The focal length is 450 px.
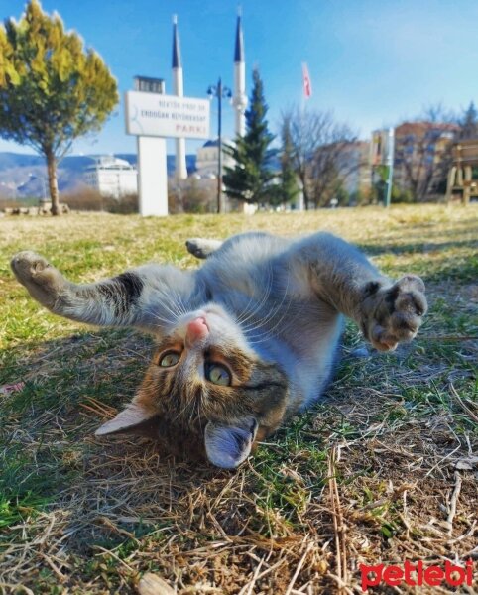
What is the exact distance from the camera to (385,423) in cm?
183

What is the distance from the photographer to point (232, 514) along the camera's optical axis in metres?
1.44

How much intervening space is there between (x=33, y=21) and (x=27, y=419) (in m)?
21.3

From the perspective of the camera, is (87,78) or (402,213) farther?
(87,78)

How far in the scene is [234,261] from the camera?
8.48 ft

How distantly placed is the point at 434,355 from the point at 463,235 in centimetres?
503

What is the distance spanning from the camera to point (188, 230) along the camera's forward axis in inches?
300

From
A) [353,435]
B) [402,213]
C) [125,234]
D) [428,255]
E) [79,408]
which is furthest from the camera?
[402,213]

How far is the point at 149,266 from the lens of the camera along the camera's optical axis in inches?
103

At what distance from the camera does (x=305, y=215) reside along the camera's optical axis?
1198cm

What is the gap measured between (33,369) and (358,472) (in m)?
1.94

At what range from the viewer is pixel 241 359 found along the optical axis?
1845 mm

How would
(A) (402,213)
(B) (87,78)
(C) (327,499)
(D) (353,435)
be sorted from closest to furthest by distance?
(C) (327,499) → (D) (353,435) → (A) (402,213) → (B) (87,78)

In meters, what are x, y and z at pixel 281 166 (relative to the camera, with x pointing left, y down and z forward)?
(-3.40, -10.60, 36.25)

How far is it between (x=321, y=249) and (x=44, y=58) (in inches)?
817

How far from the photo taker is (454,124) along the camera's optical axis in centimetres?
3619

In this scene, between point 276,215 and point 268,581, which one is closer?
point 268,581

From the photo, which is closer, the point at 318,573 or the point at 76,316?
the point at 318,573

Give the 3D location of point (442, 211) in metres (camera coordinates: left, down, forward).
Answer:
(-5.06, -2.13, 11.16)

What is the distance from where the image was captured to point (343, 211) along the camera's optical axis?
45.8ft

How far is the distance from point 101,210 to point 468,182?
22.6 metres

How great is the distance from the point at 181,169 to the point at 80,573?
26.7 metres

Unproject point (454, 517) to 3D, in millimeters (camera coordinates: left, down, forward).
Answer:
(-651, 663, 1357)
